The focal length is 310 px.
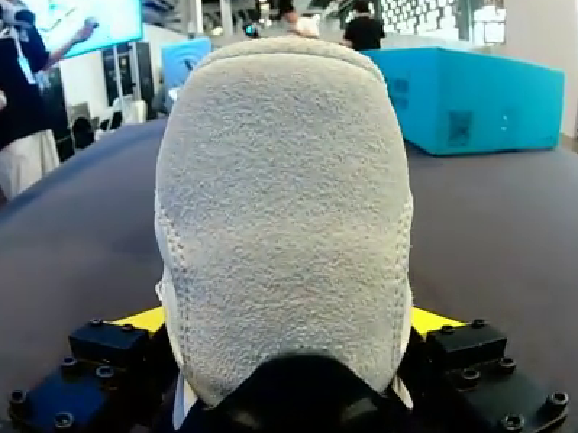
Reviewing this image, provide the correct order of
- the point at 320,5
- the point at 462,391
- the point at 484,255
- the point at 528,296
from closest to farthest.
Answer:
the point at 462,391
the point at 528,296
the point at 484,255
the point at 320,5

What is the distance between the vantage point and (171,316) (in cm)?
7.0

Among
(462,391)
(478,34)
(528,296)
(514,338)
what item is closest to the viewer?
(462,391)

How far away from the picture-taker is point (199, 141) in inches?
2.40

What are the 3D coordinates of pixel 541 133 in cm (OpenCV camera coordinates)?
(41.3, -12.6, 35.9)

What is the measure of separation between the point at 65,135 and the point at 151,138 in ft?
8.515

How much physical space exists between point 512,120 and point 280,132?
449mm

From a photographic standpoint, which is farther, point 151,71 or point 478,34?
point 478,34

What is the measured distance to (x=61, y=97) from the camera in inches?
86.24

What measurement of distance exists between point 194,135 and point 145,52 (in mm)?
4868

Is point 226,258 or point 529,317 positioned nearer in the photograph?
point 226,258

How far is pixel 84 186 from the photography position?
36.0 centimetres

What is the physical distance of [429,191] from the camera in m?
0.271

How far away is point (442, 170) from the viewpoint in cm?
31.8

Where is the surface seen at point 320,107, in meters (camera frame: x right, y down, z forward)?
(0.007, -0.022, 0.060)

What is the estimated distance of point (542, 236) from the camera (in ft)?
0.597

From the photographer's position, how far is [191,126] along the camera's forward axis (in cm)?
6.1

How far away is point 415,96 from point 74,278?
44.5 cm

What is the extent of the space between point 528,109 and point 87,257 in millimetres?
574

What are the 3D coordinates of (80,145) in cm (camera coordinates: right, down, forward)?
(-224.1, -72.0, 265.2)

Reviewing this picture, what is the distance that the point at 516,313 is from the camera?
12.8 centimetres

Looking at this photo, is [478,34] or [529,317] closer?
[529,317]

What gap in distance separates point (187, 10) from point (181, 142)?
17.806 feet
